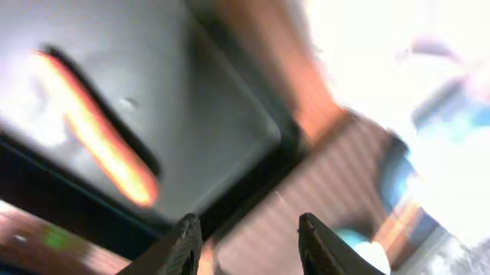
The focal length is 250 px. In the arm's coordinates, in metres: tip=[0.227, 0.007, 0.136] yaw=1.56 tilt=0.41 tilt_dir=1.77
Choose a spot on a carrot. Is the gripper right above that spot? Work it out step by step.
Carrot: at (100, 134)
Spot straight below the gripper: (181, 119)
Gap right in the image ~ -0.064 m
Gap up in the image ~ -0.003 m
Image right, in the arm's axes = (cos(yaw), sin(yaw)) = (cos(1.56), sin(1.56)) = (0.011, 1.000)
Image up, in the arm's axes = (-sin(yaw), cos(yaw)) = (-1.000, 0.011)
Move = gap right * image right + gap up * image up = -0.064 * (0.011, 1.000) + (-0.003) * (-1.000, 0.011) = (0.002, -0.064) m
Goal = tip + move = (0.227, 0.007) + (0.002, -0.064) = (0.229, -0.057) m
Distance to move = sqrt(0.002**2 + (-0.064)**2) = 0.064 m
Lined up (within 0.02 m)? 0.064 >= 0.02, so no
